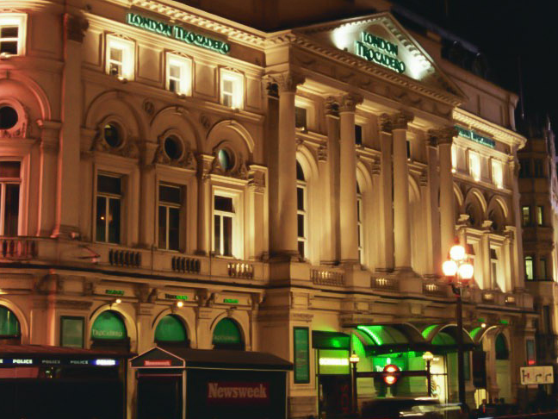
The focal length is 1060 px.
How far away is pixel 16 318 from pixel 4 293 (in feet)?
3.25

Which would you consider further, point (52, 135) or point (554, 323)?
point (554, 323)

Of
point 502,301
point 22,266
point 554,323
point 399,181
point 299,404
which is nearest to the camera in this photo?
point 22,266

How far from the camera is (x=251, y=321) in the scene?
45335 millimetres

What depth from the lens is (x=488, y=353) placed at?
6243cm

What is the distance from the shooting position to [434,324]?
53.8 meters

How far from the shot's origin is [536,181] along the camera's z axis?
253 feet

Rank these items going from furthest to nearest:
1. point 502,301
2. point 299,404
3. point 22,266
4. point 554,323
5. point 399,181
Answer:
point 554,323, point 502,301, point 399,181, point 299,404, point 22,266

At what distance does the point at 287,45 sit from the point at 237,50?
2.32 m

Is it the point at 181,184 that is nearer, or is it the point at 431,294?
the point at 181,184

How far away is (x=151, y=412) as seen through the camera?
31.6 meters

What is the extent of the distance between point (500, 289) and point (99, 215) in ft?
105

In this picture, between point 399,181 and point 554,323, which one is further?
point 554,323

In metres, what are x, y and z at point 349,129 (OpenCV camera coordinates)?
(3.32, -3.77, 49.87)

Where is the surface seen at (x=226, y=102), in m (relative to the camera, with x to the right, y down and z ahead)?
(-2.31, -4.68, 46.08)

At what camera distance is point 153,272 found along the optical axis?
4116 centimetres

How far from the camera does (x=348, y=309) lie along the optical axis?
48.5 m

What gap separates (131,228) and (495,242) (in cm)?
3074

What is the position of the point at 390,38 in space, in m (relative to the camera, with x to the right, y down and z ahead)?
(5.65, -8.64, 53.05)

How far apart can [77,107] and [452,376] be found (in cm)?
2549

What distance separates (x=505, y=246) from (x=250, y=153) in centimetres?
2505

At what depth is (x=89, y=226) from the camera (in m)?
39.6

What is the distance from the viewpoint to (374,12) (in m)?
50.2
